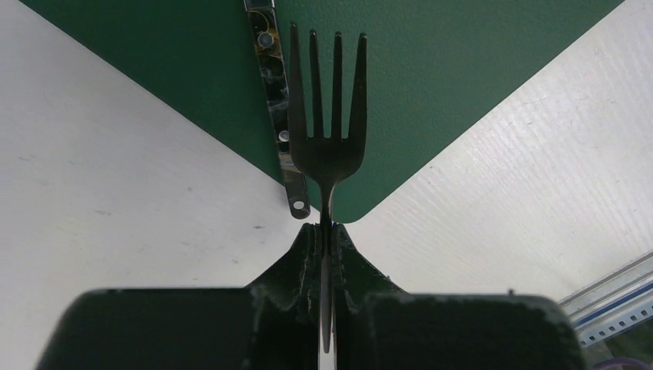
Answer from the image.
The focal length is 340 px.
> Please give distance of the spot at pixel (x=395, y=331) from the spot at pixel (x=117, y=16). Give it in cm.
16.8
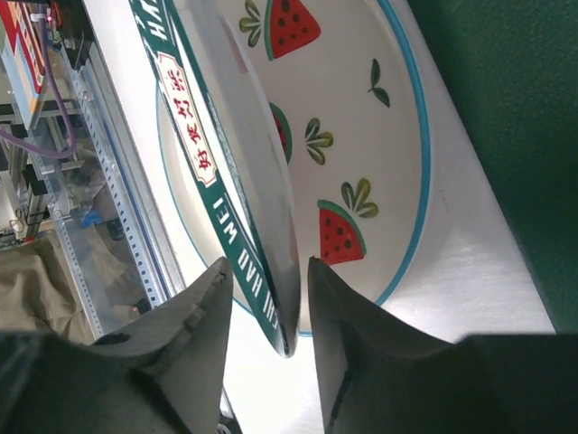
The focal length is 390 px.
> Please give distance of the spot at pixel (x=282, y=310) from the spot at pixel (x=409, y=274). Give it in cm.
7.1
